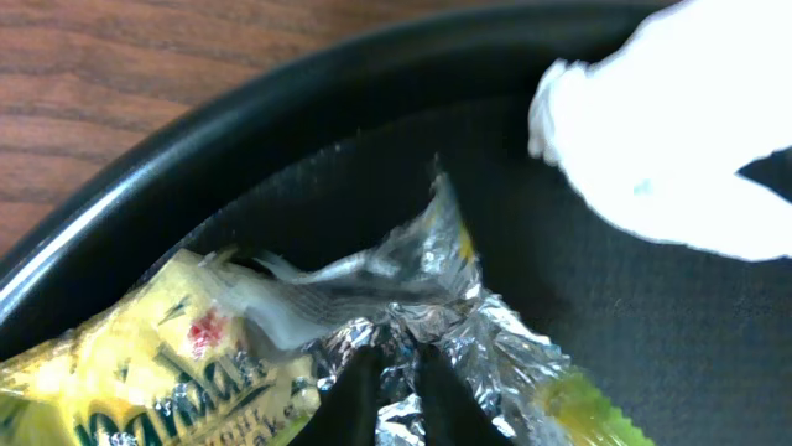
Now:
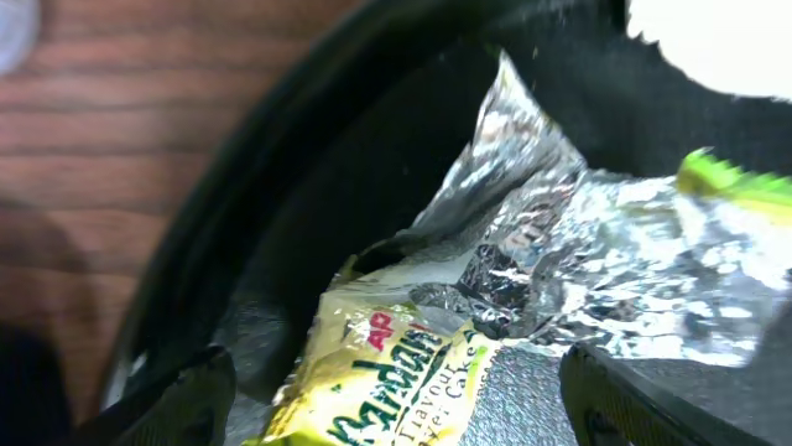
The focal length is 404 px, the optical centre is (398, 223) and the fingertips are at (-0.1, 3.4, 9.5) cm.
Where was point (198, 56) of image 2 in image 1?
[83, 107]
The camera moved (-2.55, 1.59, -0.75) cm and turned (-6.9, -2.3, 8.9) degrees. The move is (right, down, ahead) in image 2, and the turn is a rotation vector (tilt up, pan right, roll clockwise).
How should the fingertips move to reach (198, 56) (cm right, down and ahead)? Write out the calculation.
In image 1: (83, 107)
Lens distortion: small
Corrected for the turn = (83, 107) rotated by (6.9, 2.3, -8.9) degrees = (80, 107)
Shift in x = 80 - 198 = -118 px
Pixels from centre = 80 - 398 = -318 px
Depth = (focal length * move right - pixels from centre * move ahead) / shift = (404 * (-2.55) - (-318) * (-0.75)) / (-118) = (-1030.2 - 238.5) / (-118) = -1268.7 / (-118) = 10.8 cm
Right of the camera = (x - centre x) * depth / focal length = (198 - 398) * 10.8 / 404 = -5.3 cm
Down from the camera = (y - centre y) * depth / focal length = (56 - 223) * 10.8 / 404 = -4.5 cm
Offset = (right, down, depth) - fingertips = (-5.3, -4.5, 10.8) - (-0.1, 3.4, 9.5) = (-5.2, -7.9, 1.3) cm
If I closed now, would that point be between the fingertips? no
